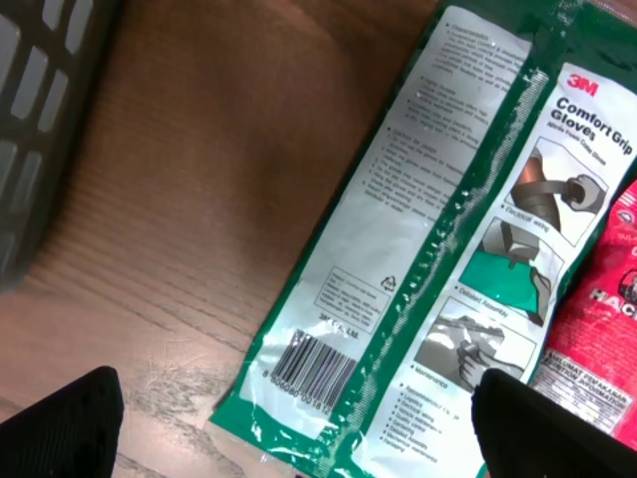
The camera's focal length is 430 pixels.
**Question:** Moving sideways, through which edge could the red snack bag @ (627, 372) leave the frame only after the longer trip: left or right?
**Answer:** left

**Question:** To move the red snack bag @ (627, 372) toward the frame edge it is already nearest, should the wrist yaw right or left?
**Answer:** left

